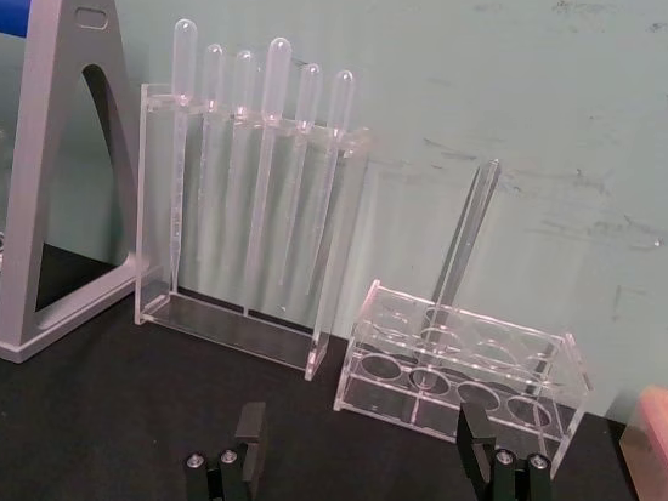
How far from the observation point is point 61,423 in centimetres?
28.0

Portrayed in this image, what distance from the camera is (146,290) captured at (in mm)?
387

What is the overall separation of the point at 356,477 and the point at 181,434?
0.360 ft

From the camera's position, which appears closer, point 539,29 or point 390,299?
point 539,29

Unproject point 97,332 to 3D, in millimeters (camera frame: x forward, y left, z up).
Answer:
(367, 182, -64)

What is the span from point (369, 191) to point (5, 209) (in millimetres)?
321

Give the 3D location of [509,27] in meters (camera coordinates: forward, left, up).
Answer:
(0.316, -0.116, 0.147)

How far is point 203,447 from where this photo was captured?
283 millimetres

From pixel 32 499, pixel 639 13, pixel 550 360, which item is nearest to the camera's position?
pixel 32 499

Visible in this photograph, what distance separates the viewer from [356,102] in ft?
1.186

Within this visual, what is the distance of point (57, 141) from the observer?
0.309 m

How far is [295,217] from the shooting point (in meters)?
0.405

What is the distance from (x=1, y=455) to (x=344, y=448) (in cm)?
19.2

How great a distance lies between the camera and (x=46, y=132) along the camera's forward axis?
11.78 inches

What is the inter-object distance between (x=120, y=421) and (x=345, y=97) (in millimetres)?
255

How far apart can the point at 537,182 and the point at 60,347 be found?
0.364 metres

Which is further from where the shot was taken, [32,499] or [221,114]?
[221,114]

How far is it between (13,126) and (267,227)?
0.272 m

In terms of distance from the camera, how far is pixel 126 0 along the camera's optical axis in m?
0.387

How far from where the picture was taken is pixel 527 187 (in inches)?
13.59

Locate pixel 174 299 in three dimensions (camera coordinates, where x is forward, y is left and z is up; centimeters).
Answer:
(42.1, 14.0, -4.3)

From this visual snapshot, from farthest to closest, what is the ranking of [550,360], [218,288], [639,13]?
[218,288], [550,360], [639,13]

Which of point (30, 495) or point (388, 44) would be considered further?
point (388, 44)
